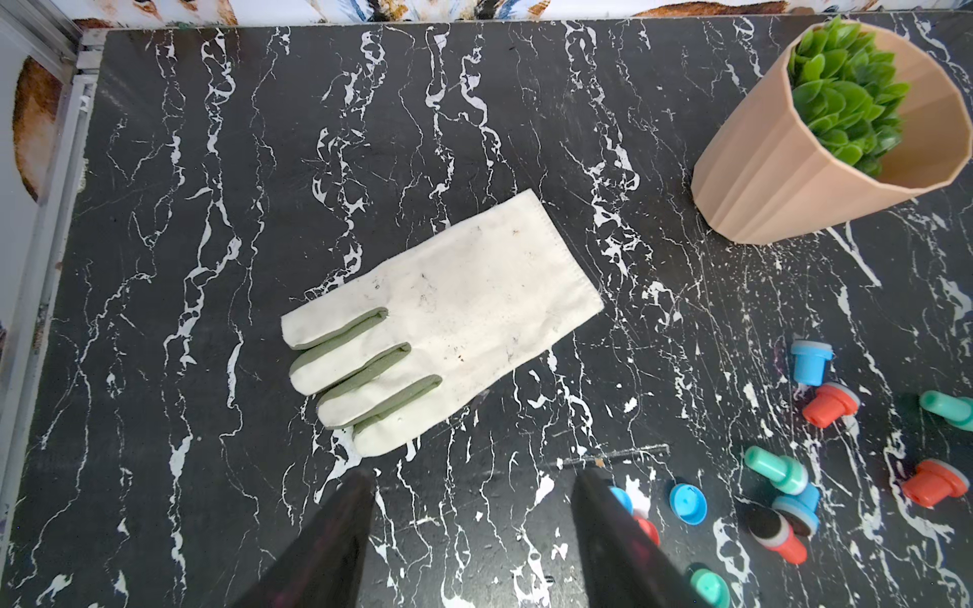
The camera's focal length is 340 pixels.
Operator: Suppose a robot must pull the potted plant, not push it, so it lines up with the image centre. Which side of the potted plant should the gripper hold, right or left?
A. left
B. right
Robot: A
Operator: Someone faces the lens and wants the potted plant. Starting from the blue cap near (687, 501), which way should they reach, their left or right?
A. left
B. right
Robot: A
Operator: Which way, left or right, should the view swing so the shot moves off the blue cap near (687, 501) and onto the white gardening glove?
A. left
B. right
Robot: A
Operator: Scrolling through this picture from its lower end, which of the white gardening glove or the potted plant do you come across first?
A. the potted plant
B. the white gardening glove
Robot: B
